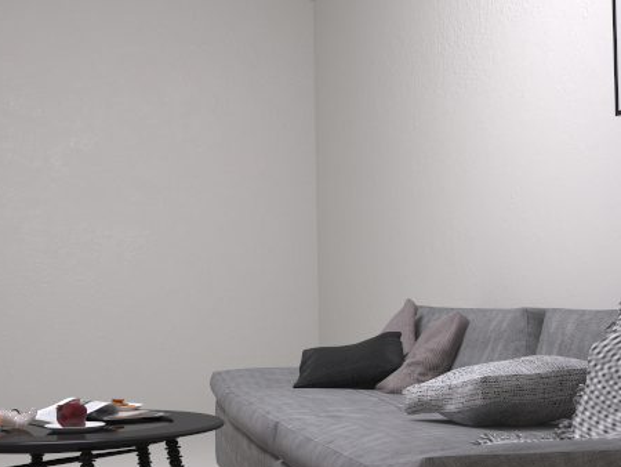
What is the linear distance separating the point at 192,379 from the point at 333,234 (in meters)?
1.40

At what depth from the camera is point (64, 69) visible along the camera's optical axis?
8293 millimetres

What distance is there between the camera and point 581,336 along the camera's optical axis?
3.47 meters

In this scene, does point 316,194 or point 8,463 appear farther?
point 316,194

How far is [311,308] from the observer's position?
8.55 m

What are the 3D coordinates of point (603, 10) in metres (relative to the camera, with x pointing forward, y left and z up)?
(4.08, -0.98, 0.74)

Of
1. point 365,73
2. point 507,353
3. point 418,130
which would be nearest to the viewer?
point 507,353

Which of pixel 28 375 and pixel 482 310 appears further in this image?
pixel 28 375

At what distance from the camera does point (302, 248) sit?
8.56m

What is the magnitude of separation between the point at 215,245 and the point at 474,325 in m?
4.28

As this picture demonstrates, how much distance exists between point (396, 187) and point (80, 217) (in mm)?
2632

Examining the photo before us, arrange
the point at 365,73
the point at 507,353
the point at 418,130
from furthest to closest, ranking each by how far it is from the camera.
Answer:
the point at 365,73 → the point at 418,130 → the point at 507,353

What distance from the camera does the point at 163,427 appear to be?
334 centimetres

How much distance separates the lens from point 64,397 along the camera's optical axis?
817cm

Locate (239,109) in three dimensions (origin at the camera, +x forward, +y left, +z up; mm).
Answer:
(8520, 495, 859)

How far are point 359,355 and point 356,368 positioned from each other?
2.8 inches

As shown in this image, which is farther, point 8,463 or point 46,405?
point 46,405

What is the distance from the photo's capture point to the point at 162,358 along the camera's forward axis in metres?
8.32

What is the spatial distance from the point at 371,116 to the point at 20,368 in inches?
116

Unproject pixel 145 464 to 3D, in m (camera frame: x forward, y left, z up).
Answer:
(3.76, 0.51, -0.71)

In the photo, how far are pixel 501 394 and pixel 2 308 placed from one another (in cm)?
571

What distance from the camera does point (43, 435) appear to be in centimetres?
318

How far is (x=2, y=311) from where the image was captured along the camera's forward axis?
8.12 m
